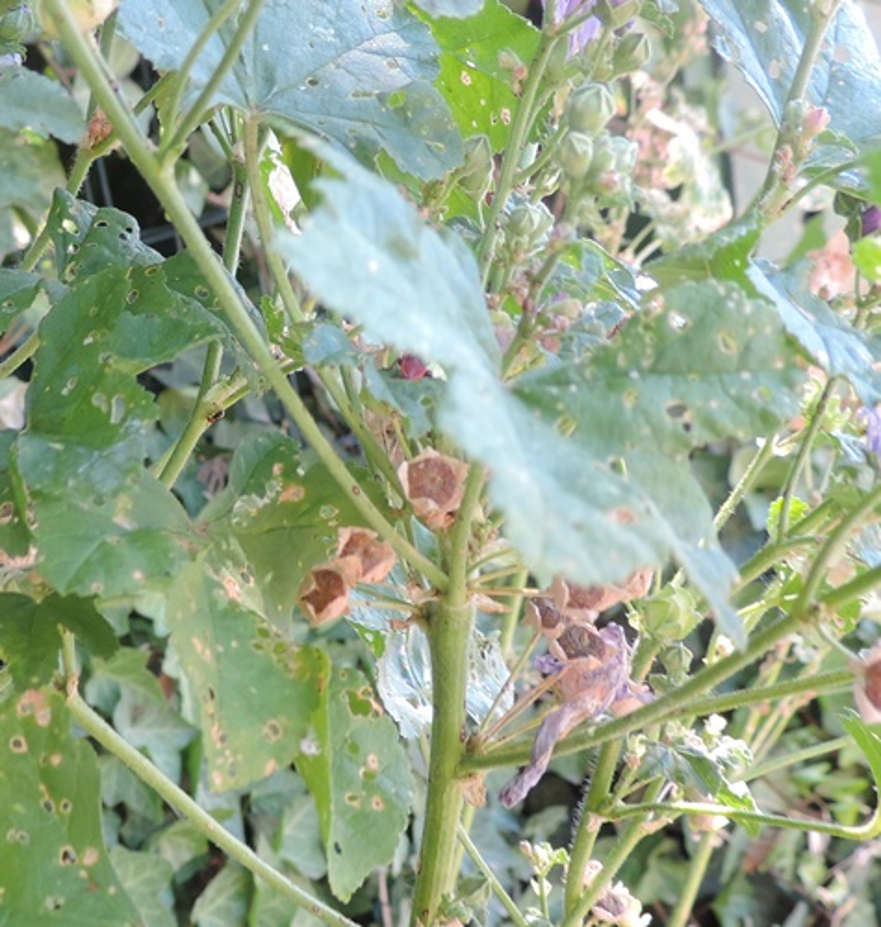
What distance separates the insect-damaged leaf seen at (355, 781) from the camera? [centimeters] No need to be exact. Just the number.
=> 33
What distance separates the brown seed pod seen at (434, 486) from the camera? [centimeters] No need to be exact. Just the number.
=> 29
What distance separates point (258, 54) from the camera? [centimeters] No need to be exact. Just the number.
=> 32
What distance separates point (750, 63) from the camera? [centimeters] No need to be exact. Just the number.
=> 35
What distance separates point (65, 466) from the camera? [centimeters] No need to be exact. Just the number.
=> 29
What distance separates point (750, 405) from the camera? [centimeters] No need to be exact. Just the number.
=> 26
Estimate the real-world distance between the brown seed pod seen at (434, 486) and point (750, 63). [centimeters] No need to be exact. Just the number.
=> 12
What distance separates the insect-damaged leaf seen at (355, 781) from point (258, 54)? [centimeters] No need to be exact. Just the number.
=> 13
